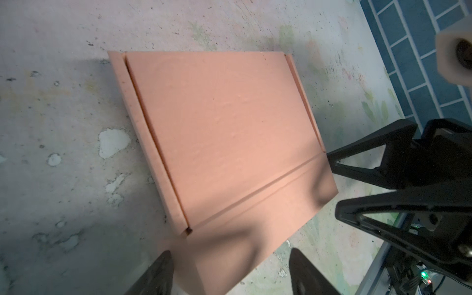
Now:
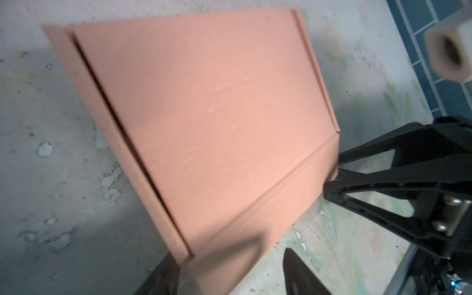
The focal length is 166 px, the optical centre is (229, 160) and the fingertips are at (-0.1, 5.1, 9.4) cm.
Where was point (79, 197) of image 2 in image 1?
[85, 202]
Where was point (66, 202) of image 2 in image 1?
[74, 207]
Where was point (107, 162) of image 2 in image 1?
[110, 170]
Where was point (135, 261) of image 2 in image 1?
[136, 259]
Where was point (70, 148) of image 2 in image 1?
[77, 158]
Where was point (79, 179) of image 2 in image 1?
[85, 186]
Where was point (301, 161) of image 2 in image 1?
[291, 169]
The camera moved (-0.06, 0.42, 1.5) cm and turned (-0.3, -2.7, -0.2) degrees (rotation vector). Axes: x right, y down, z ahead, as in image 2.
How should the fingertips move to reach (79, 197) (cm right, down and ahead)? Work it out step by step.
Same point in image 1: (85, 202)
Lens distortion: small
With the camera's turn undone = (85, 202) rotated by (0.3, 2.7, 0.2) degrees = (98, 199)
Shift in x = 98 − 79 = 19 px
Pixels from centre = 98 − 229 = -131 px
Depth = (focal length × move right − pixels from centre × move ahead) / shift = (166 × (-0.06) − (-131) × 1.5) / 19 = (-9.96 − (-196.5)) / 19 = 186.54 / 19 = 9.8 cm
Right of the camera ≈ -8.9 cm
Down from the camera ≈ 2.0 cm
Offset = (right, down, depth) − fingertips = (-8.9, 2.0, 9.8) − (-0.1, 5.1, 9.4) = (-8.8, -3.1, 0.4) cm
Between the fingers? no
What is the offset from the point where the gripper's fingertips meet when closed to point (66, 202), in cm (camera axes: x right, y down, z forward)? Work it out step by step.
Same point in image 1: (74, 207)
Lens distortion: small
With the camera's turn undone = (74, 207) rotated by (0.3, 2.7, 0.2) degrees = (88, 204)
Shift in x = 88 − 66 = 22 px
Pixels from centre = 88 − 229 = -141 px
Depth = (focal length × move right − pixels from centre × move ahead) / shift = (166 × (-0.06) − (-141) × 1.5) / 22 = (-9.96 − (-211.5)) / 22 = 201.54 / 22 = 9.2 cm
Right of the camera ≈ -9.1 cm
Down from the camera ≈ 2.1 cm
Offset = (right, down, depth) − fingertips = (-9.1, 2.1, 9.2) − (-0.1, 5.1, 9.4) = (-9.0, -3.0, -0.2) cm
Between the fingers? no
